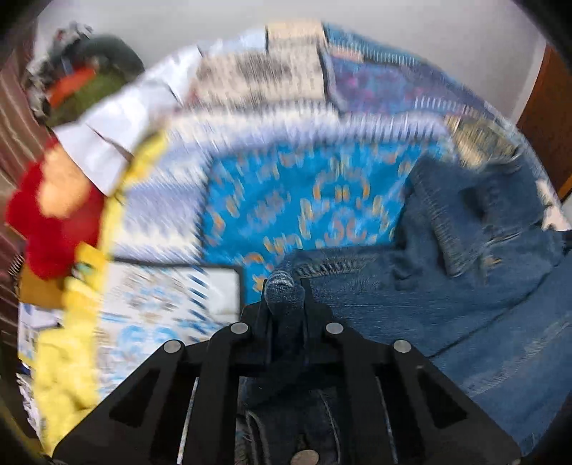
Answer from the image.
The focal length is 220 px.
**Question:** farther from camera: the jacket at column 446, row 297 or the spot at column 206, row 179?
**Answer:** the spot at column 206, row 179

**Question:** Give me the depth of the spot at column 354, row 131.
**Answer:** 20.0 cm

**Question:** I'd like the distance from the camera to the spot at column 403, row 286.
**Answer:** 13.3 cm

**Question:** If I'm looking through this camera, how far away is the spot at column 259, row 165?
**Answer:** 19.7 cm

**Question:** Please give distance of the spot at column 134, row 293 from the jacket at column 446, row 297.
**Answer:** 23.6 cm

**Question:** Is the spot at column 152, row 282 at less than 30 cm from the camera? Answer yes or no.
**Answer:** yes

